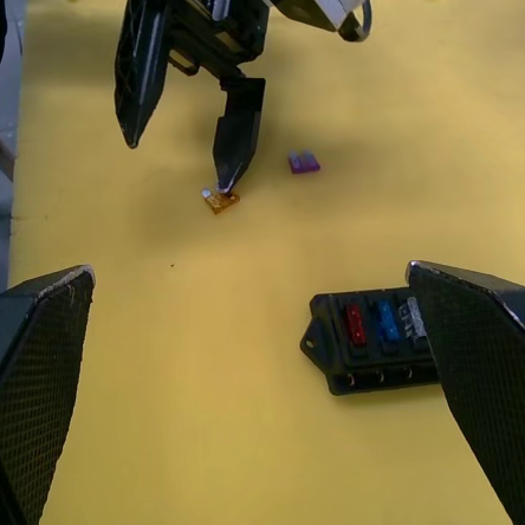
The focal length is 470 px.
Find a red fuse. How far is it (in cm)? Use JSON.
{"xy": [354, 312], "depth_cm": 21.7}
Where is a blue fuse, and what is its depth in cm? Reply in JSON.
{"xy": [390, 332], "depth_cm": 21.3}
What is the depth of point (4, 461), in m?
0.06
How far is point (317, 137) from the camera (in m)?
0.31
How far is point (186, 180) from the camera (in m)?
0.29
